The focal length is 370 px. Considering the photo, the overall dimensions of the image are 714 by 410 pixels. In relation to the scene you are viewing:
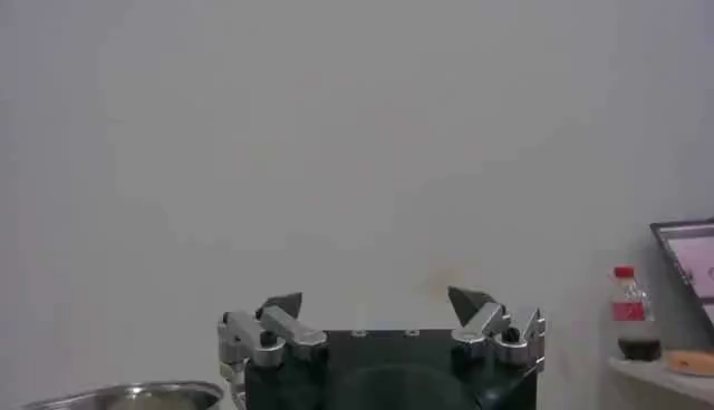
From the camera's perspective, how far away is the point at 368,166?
757mm

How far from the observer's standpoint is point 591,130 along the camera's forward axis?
805mm

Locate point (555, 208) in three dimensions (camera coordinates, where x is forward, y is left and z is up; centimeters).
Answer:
(78.5, -42.4, 0.3)

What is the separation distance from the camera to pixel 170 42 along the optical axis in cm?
73.4

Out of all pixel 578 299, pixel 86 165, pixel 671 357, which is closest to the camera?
pixel 671 357

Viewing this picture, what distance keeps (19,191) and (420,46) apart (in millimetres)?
837

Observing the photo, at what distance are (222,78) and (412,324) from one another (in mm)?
635

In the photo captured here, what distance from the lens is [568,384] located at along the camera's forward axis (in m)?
0.757

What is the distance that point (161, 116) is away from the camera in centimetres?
71.9

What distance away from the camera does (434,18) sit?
79.4 centimetres

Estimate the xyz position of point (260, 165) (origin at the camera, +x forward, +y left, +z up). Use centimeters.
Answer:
(73.4, 20.0, 9.0)

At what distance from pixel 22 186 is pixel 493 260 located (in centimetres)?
92.8

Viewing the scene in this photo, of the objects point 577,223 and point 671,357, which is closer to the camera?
point 671,357

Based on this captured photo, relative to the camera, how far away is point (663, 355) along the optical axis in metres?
0.664

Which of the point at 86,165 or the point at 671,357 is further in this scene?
the point at 86,165

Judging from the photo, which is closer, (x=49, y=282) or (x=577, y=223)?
(x=49, y=282)

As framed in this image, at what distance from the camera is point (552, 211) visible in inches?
30.88

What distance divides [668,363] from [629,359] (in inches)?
3.01

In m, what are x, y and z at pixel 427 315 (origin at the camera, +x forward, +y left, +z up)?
(0.746, -0.140, -0.216)

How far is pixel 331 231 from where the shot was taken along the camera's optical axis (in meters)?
0.738

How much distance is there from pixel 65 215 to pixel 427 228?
0.698 m

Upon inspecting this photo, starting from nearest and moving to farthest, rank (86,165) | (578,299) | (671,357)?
(671,357) < (86,165) < (578,299)

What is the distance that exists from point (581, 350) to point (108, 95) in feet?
3.606
